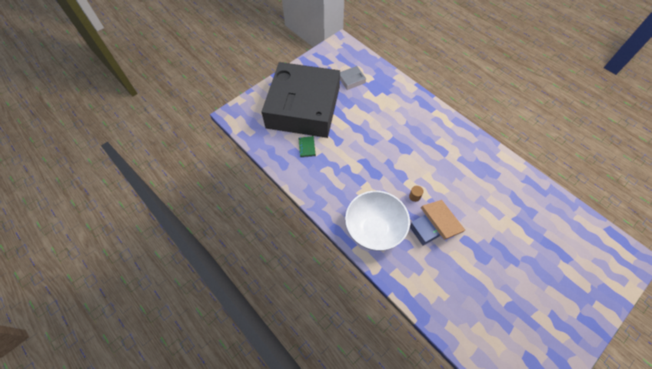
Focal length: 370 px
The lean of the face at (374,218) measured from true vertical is 88°.
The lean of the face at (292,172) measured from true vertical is 90°.
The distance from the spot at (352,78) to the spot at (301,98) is 222 millimeters.
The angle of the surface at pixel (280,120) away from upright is 0°.
